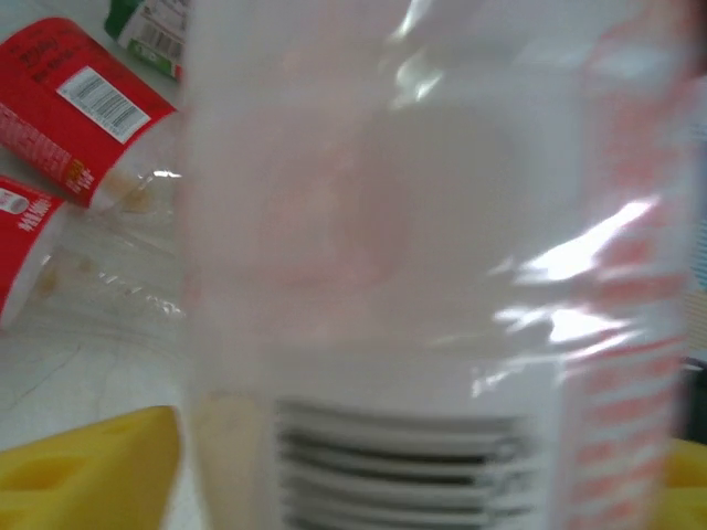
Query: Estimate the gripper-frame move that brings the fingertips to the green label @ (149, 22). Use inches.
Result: 4.6 inches left, 3.6 inches up and 8.8 inches forward to get there.
